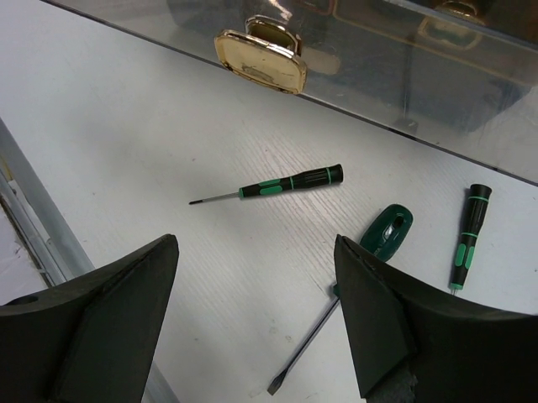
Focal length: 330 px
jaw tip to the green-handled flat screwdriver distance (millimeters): 168
